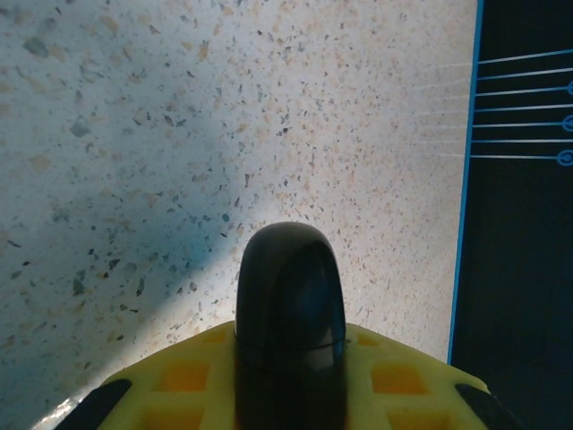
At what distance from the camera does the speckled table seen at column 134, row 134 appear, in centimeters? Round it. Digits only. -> 9
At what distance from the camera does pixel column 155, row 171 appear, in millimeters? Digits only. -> 95
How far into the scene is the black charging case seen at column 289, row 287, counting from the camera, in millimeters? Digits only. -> 63
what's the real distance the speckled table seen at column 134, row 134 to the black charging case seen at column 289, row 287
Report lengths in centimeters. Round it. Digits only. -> 6
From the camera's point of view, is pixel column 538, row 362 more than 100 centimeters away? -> no
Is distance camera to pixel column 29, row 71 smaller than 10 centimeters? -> yes
